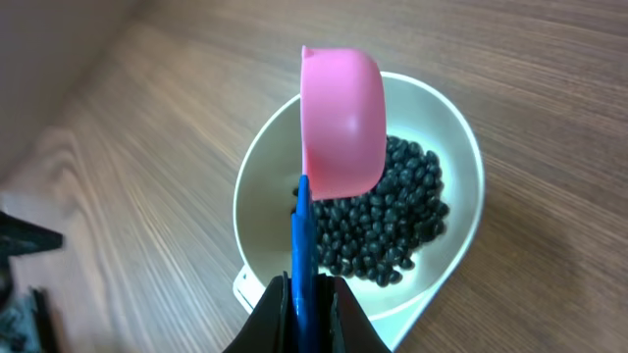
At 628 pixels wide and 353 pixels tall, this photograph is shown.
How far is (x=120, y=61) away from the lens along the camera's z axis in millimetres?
662

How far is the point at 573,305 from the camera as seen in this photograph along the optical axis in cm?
20.9

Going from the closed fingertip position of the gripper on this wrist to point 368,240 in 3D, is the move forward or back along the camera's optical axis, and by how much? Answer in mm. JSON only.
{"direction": "forward", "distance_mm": 143}

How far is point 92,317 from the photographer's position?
1.396ft

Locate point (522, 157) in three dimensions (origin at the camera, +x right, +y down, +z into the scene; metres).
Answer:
(0.170, -0.015, 0.253)

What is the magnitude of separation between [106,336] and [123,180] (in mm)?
225

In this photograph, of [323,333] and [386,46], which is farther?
[386,46]

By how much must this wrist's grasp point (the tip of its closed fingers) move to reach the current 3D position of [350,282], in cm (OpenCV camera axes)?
(3.0, 4.5, 14.2)

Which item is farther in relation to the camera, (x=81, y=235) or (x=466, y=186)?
(x=81, y=235)

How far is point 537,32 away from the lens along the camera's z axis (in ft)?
0.922

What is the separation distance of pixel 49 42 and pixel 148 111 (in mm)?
352

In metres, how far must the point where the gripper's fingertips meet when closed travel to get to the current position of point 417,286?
0.125

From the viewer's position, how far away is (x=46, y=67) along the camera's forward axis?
0.685m

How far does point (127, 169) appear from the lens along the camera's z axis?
0.510m

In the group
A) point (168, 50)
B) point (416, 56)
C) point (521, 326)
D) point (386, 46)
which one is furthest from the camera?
point (168, 50)

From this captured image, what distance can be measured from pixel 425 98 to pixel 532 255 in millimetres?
140

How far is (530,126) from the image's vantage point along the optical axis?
0.846 ft

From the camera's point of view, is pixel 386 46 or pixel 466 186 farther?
pixel 386 46

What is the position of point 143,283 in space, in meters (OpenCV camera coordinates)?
(-0.212, 0.137, 0.401)

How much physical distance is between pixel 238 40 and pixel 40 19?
47.9cm

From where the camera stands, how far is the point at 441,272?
0.167 m

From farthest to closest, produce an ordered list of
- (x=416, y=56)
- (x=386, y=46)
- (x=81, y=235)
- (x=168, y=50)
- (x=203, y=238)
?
(x=168, y=50) > (x=81, y=235) > (x=203, y=238) > (x=386, y=46) > (x=416, y=56)

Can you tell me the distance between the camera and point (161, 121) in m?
0.511

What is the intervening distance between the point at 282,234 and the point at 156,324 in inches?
9.00

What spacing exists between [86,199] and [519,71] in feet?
2.081

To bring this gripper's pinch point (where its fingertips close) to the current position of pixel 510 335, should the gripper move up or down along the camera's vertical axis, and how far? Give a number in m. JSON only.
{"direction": "down", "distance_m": 0.076}

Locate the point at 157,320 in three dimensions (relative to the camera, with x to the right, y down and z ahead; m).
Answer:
(-0.180, 0.169, 0.370)
